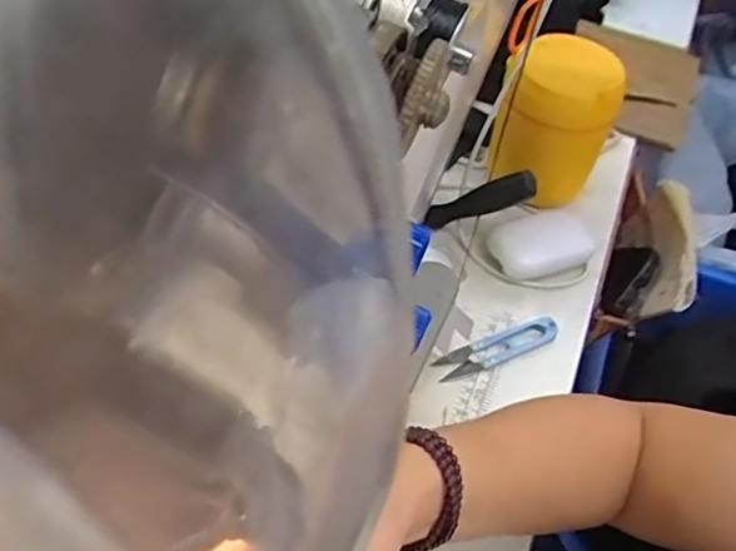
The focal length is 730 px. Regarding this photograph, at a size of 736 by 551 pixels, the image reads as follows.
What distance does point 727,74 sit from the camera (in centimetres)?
107.2

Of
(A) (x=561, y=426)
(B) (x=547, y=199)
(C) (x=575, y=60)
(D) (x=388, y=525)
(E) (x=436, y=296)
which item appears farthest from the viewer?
(B) (x=547, y=199)

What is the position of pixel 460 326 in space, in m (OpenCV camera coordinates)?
(0.061, 0.034, 0.484)

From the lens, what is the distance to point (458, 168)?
65.3 cm

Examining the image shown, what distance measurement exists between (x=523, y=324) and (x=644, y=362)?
0.554 ft

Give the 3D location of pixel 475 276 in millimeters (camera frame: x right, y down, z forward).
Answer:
(86, 1, 583)

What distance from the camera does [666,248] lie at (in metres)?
0.633

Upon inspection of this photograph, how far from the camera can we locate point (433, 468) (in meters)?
0.285

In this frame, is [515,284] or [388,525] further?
[515,284]

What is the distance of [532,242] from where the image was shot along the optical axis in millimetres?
580

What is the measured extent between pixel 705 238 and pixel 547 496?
60.1cm

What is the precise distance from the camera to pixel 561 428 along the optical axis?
362mm

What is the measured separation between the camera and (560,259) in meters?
0.581

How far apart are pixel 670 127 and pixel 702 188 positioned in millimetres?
251

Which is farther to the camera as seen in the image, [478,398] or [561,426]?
[478,398]

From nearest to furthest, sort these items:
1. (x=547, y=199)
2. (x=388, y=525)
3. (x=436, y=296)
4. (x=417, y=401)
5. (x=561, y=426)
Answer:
(x=388, y=525)
(x=561, y=426)
(x=436, y=296)
(x=417, y=401)
(x=547, y=199)

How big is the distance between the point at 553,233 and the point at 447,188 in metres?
0.105

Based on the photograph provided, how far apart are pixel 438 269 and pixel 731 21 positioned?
957 mm

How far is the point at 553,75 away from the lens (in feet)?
1.924

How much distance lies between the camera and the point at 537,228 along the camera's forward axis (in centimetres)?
58.7

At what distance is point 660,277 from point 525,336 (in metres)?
0.169

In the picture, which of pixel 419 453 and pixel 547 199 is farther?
pixel 547 199

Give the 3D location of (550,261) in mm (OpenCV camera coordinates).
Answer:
(146, -12, 581)
